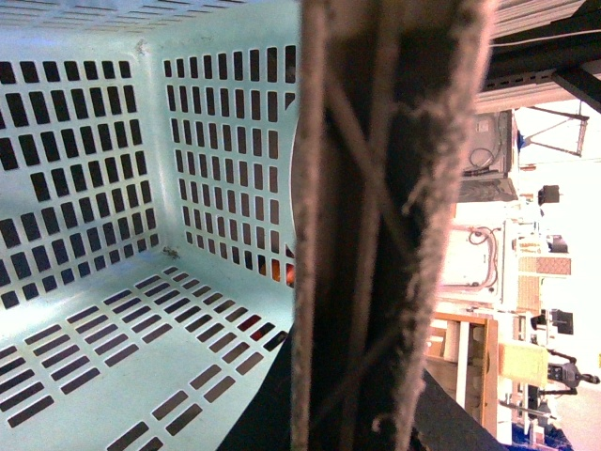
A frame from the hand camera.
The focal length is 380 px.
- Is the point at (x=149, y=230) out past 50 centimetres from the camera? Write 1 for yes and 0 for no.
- 0
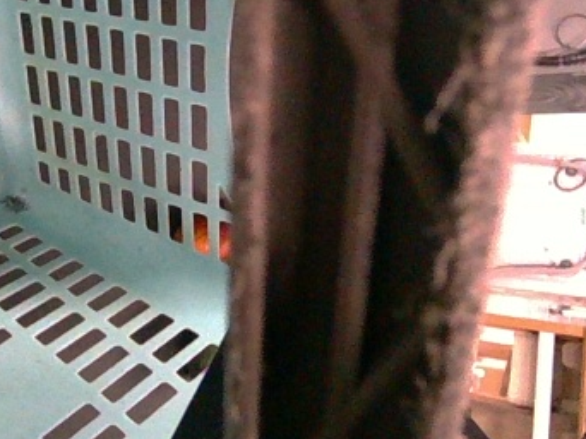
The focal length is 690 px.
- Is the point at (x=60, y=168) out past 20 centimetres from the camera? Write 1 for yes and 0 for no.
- 1
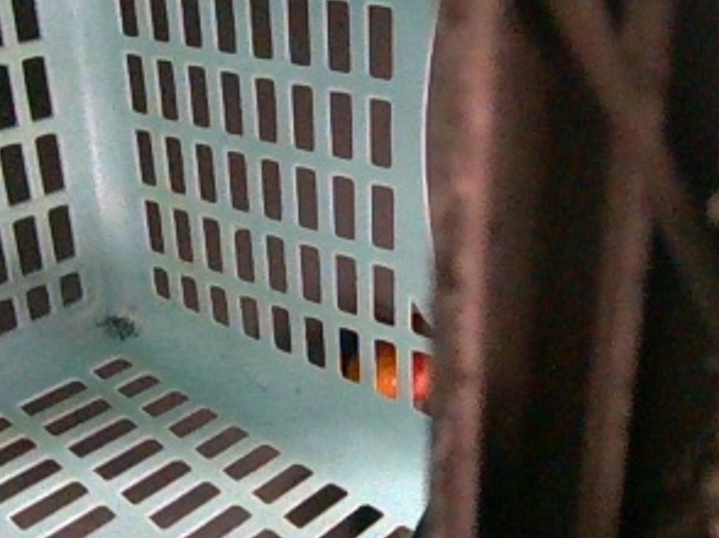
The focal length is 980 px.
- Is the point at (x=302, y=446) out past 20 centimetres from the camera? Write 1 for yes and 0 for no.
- 1
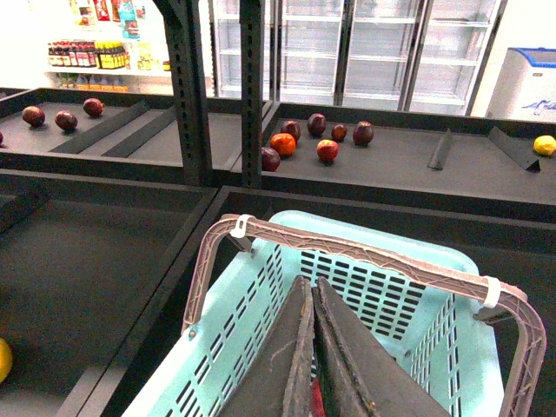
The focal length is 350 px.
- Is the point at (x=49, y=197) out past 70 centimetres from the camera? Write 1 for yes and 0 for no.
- 1
